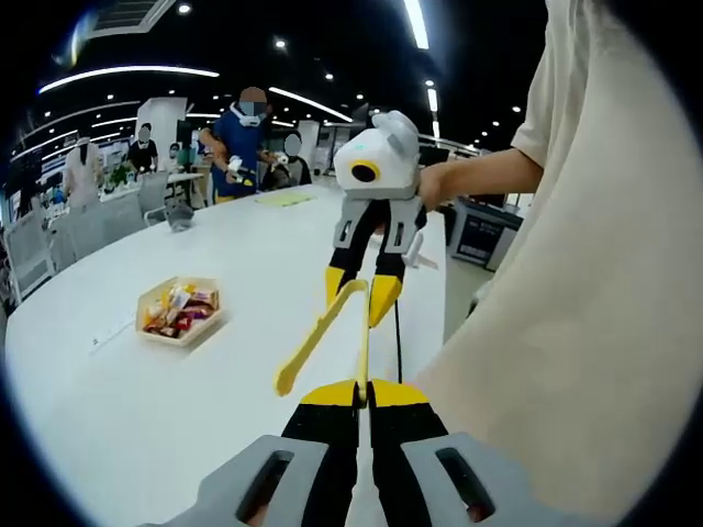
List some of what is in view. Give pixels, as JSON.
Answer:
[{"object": "cream sleeve", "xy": [558, 93]}, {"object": "tabletop", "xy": [133, 385]}]

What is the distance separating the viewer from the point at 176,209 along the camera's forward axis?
692 mm

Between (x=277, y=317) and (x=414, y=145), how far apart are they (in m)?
0.379

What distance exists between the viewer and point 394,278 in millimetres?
200

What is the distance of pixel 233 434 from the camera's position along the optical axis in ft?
0.687

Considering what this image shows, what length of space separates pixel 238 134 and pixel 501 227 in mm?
2922

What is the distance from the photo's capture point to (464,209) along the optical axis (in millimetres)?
2791

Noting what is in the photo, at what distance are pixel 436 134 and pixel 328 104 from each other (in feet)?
10.003

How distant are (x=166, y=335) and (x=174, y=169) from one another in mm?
3950

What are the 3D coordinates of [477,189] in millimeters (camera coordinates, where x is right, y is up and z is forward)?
(169, 115, 283)

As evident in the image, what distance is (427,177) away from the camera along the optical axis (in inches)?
10.06

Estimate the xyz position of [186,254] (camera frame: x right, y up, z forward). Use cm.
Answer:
(-52.9, 5.2, 57.7)

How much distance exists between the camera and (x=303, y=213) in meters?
1.089

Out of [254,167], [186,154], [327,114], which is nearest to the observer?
[254,167]

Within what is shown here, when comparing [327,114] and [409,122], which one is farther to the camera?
[327,114]

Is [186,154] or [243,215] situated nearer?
[243,215]

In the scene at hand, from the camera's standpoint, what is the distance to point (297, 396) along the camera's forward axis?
0.287 metres

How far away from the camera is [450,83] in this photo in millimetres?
2820
